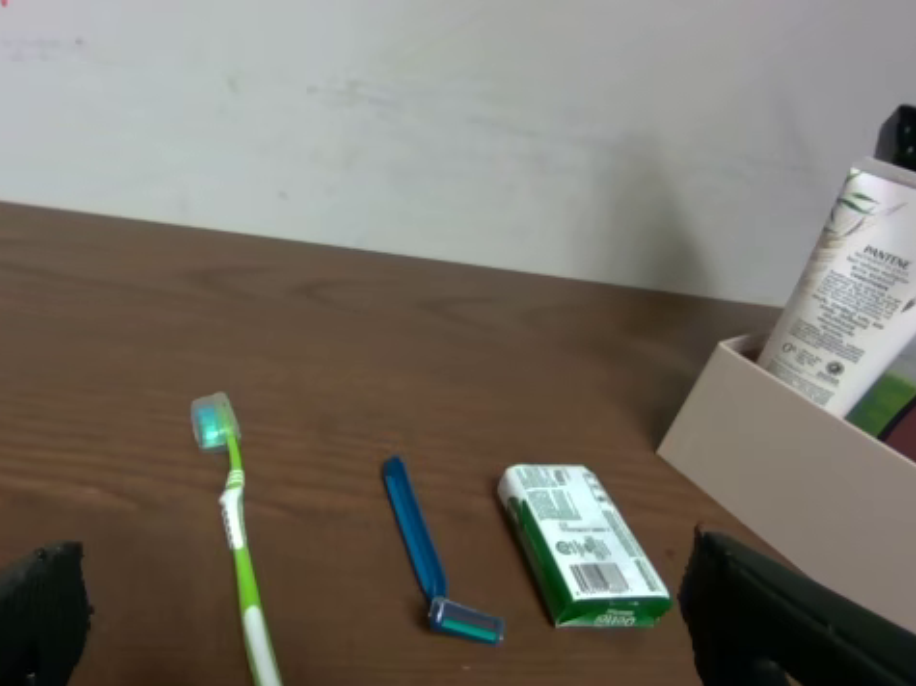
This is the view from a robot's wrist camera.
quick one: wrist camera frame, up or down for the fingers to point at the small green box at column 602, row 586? down
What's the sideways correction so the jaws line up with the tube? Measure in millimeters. 259 to the right
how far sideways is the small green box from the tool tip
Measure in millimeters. 106 to the right
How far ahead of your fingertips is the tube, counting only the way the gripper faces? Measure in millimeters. 224
